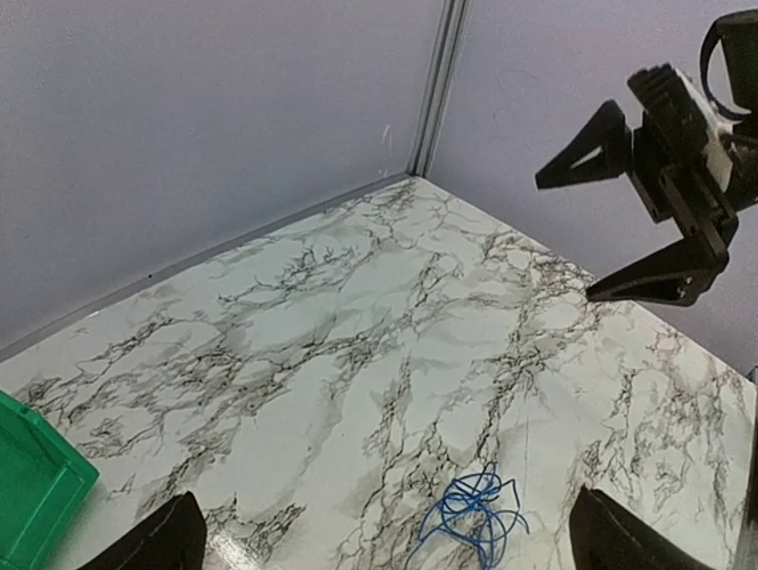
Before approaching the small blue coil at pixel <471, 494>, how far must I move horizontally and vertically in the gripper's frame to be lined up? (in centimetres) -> To center the small blue coil at pixel <471, 494> on the tool axis, the gripper moves 7.5 centimetres to the right and 22.4 centimetres down.
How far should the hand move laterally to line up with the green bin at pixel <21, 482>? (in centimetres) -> That's 31.2 centimetres to the left.
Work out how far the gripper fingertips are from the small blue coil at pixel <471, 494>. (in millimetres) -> The fingertips are 304 millimetres from the small blue coil at pixel <471, 494>.
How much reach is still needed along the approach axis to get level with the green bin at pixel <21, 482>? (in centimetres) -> About 11.9 centimetres along the axis.
